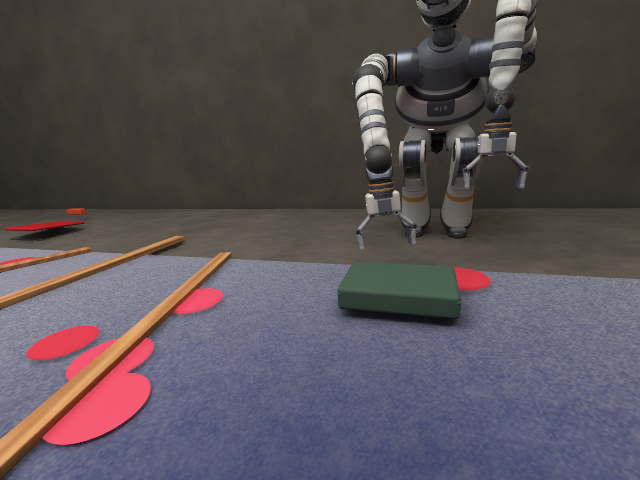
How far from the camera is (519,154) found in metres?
1.696

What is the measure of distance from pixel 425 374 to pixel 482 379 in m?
0.089

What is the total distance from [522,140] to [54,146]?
10.717 ft

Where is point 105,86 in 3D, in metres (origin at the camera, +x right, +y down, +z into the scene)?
(-1.501, -1.074, 2.310)

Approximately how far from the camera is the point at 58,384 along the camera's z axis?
0.591m

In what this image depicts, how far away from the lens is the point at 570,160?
164.0 cm

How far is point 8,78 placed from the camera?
2.546 metres

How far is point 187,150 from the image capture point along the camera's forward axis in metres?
2.263

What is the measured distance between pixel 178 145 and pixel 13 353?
6.036 feet

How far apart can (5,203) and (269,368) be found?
3.664m

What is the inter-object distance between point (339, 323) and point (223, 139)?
1.791 metres

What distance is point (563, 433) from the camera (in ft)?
1.424

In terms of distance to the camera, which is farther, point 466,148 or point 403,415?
point 466,148

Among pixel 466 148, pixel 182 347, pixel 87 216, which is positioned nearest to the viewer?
pixel 182 347

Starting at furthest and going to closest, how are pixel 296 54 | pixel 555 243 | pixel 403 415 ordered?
pixel 296 54 > pixel 555 243 > pixel 403 415

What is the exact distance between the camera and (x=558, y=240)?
1221 mm

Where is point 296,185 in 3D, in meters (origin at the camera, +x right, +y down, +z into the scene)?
(-0.150, -0.347, 2.103)

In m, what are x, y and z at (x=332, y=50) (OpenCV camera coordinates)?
(0.069, -1.042, 1.816)

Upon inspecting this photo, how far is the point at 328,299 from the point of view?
848 millimetres

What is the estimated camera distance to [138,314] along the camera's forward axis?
32.77 inches

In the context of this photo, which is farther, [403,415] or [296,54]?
[296,54]

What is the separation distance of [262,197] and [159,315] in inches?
58.62
